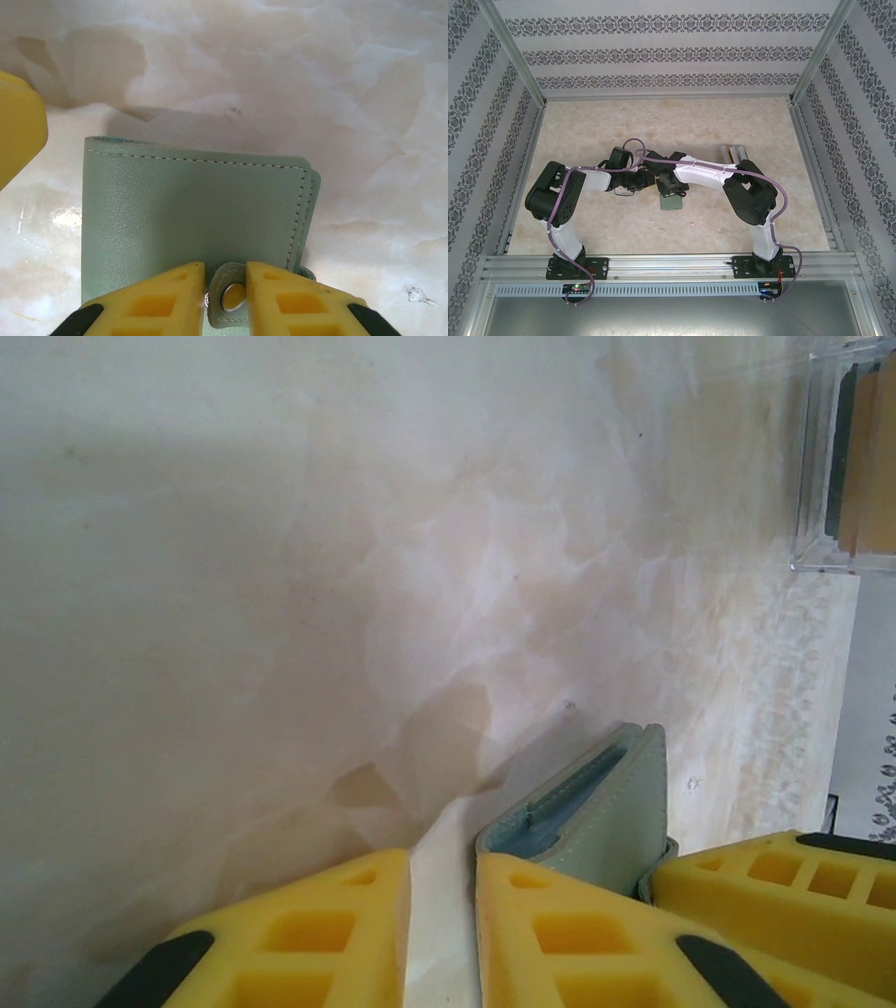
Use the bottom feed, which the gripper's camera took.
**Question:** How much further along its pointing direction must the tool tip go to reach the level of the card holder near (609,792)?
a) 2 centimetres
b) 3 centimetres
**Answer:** b) 3 centimetres

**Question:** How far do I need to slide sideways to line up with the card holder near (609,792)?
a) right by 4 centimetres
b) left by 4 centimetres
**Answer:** a) right by 4 centimetres

